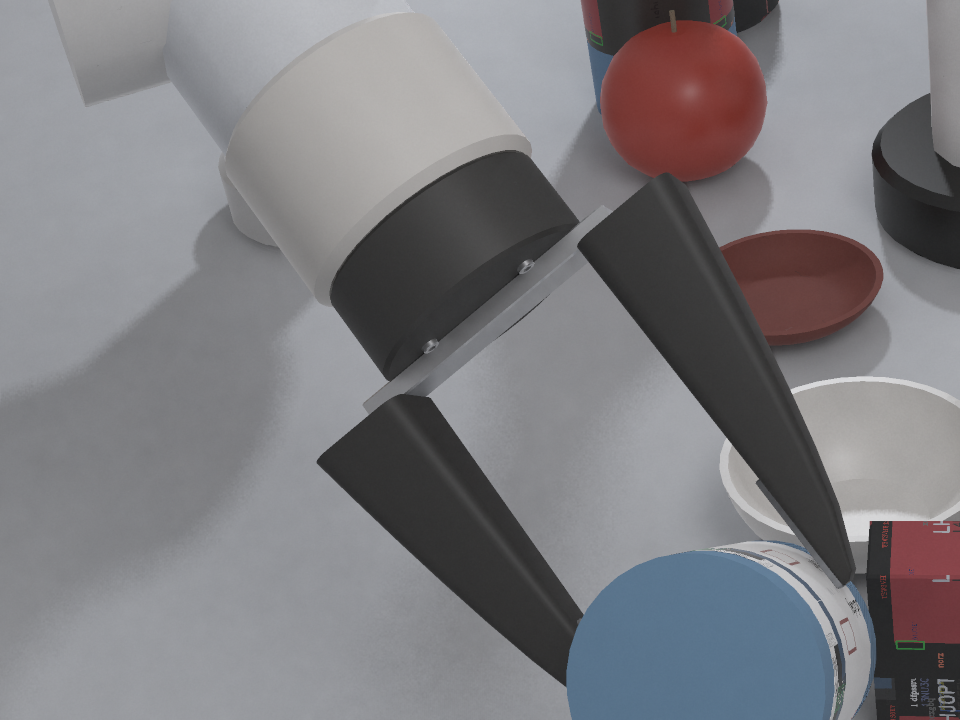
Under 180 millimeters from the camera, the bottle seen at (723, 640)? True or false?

False

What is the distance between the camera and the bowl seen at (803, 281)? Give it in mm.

804 millimeters

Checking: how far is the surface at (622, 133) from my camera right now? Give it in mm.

875 millimeters

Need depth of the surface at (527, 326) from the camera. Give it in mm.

820 millimeters

